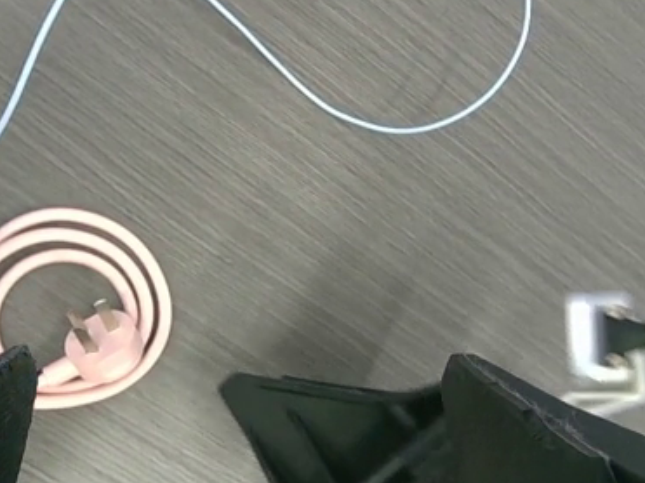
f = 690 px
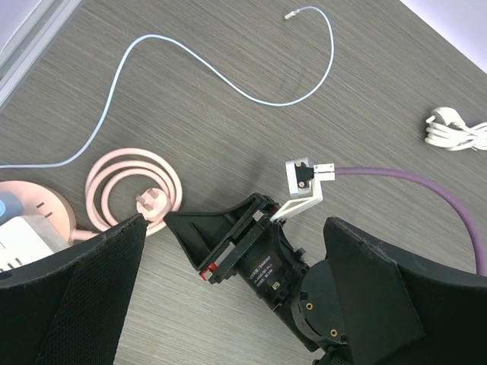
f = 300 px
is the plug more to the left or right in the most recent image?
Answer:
Left
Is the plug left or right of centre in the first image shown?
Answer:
Left
